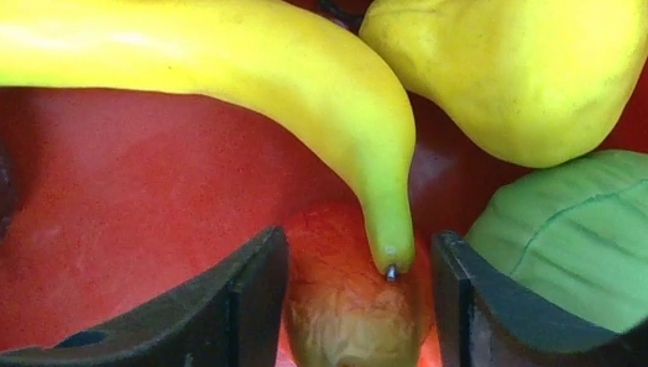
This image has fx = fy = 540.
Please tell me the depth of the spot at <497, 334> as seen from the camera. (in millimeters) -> 73 mm.
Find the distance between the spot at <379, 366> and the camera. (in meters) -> 0.125 m.
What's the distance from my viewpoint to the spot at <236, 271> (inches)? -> 4.3 in.
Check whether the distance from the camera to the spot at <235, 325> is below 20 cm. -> Yes.
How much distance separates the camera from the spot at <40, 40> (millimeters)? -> 153 mm.
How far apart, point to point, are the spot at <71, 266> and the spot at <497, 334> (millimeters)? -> 170 mm.
